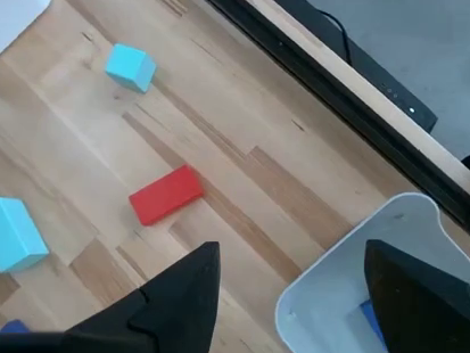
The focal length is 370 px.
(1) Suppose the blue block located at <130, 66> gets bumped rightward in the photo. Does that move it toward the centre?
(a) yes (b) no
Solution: a
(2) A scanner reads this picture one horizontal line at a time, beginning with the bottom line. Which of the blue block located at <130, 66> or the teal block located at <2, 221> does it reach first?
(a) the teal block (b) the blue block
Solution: a
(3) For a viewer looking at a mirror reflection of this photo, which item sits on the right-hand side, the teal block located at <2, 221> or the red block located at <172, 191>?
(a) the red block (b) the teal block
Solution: b
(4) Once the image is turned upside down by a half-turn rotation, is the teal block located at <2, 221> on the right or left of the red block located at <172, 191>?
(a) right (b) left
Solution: a
